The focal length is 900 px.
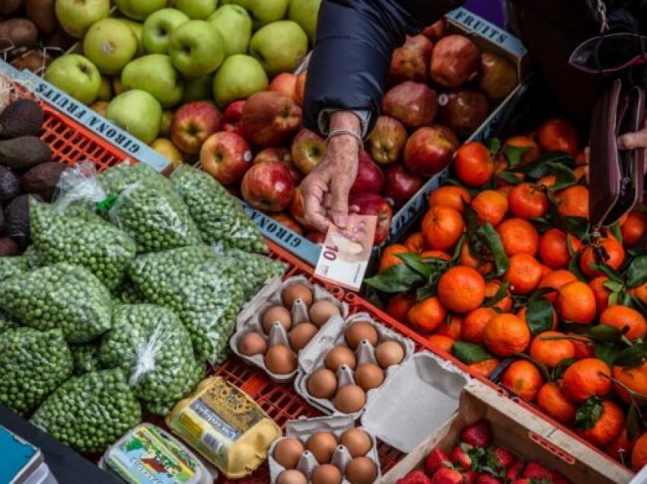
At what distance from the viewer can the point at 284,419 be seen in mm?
2678

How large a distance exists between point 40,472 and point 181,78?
236 centimetres

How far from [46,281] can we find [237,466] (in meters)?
0.72

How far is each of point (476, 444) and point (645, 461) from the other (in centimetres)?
48

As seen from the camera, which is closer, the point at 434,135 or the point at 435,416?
the point at 435,416

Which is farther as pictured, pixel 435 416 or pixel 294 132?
pixel 294 132

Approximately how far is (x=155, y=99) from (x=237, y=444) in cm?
173

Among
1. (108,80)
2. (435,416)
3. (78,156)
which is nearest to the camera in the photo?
(435,416)

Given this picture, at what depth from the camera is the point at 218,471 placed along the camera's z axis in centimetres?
249

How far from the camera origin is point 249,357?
2678 mm

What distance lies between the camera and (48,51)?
3.96m

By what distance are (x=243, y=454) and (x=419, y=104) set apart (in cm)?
161

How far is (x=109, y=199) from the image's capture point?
9.04 ft

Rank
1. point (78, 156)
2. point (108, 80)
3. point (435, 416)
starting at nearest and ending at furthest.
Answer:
point (435, 416) → point (78, 156) → point (108, 80)

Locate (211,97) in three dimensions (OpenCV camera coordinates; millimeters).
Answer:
(-476, -614, 3826)

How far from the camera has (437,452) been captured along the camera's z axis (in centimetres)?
229

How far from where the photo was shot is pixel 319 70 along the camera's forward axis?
9.25 feet

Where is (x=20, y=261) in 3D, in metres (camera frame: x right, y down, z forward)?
(-0.89, 0.06, 2.65)

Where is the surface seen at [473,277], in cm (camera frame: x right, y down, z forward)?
(49, 11, 293)

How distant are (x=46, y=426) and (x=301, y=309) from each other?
0.80 meters

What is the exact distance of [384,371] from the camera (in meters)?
2.65

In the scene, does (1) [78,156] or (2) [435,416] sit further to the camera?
(1) [78,156]

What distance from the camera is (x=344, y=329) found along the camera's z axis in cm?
275
